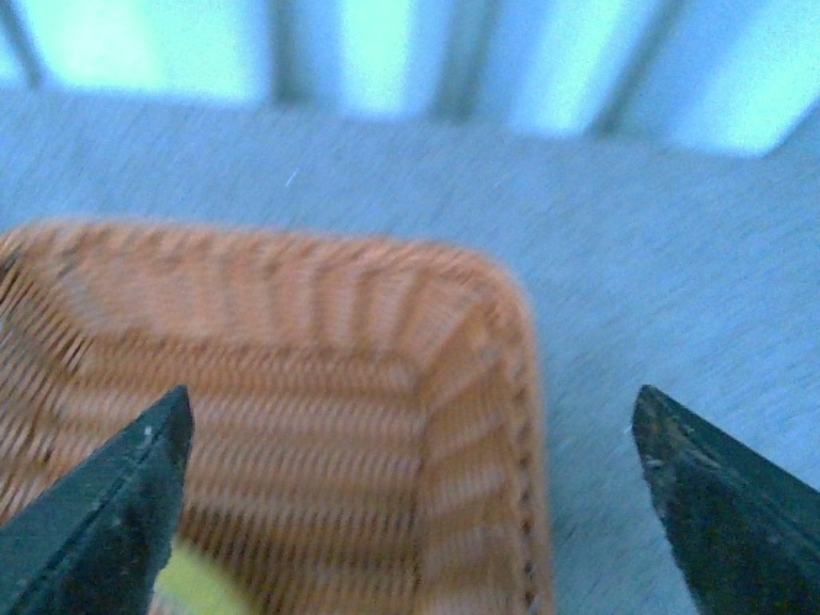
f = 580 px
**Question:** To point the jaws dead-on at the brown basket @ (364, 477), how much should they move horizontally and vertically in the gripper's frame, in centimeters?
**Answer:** 0.4 centimeters to the left / 14.0 centimeters down

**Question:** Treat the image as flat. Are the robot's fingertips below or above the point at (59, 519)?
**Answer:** above

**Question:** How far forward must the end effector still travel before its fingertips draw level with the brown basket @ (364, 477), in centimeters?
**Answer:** approx. 10.3 centimeters

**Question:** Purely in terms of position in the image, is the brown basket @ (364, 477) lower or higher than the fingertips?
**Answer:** lower

